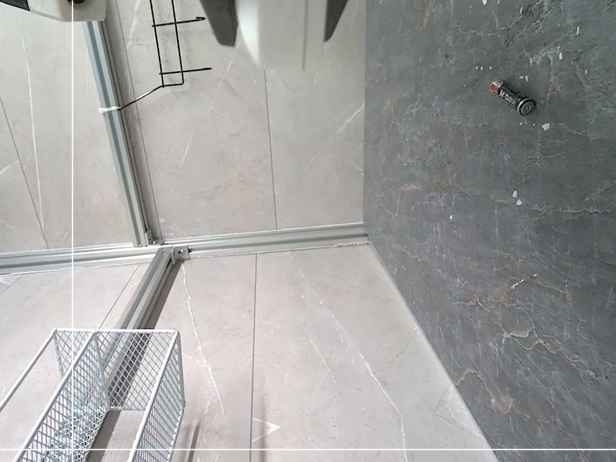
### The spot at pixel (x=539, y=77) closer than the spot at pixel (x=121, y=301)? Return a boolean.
True

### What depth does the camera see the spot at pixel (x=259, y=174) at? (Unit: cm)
81.3 centimeters.

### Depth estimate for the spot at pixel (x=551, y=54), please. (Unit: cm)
25.7 centimeters.

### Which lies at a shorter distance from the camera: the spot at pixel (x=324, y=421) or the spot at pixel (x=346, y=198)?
The spot at pixel (x=324, y=421).

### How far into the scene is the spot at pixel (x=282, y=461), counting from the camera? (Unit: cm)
39.1 centimeters.

